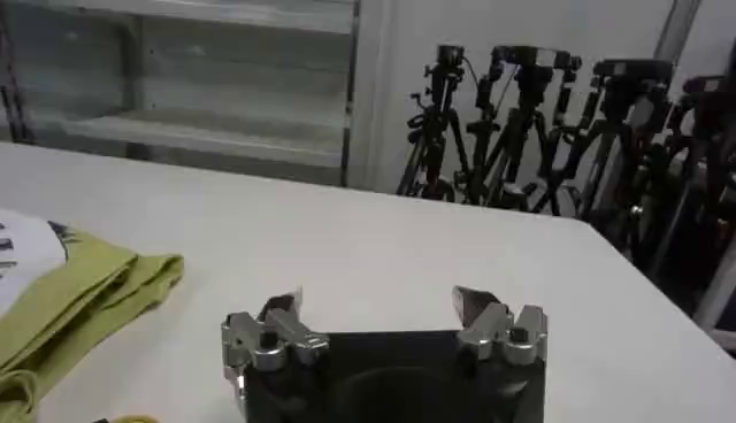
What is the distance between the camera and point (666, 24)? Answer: The range from the camera to point (666, 24) is 1389 mm.
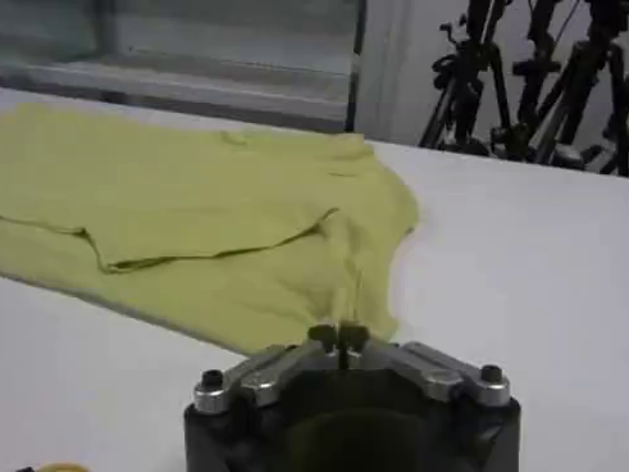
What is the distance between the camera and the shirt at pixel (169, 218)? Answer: The range from the camera to the shirt at pixel (169, 218) is 329 mm.
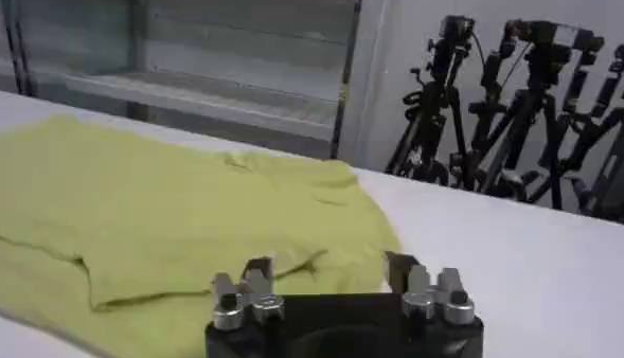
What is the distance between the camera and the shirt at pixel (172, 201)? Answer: The range from the camera to the shirt at pixel (172, 201) is 362 mm.
